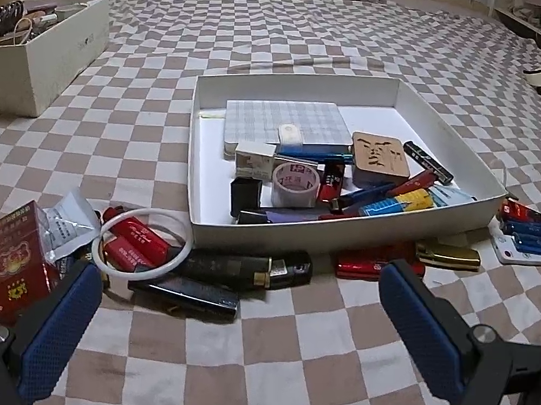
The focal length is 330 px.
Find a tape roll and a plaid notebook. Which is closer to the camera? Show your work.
Tape roll: pixel (293, 181), depth ~ 31.2 cm
Plaid notebook: pixel (254, 121), depth ~ 39.7 cm
Compare the depths: 31.2 < 39.7
Answer: tape roll
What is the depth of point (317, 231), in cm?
24.3
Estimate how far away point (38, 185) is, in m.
0.308
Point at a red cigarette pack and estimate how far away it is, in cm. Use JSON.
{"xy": [23, 277], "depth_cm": 18.7}
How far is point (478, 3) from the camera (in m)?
1.214
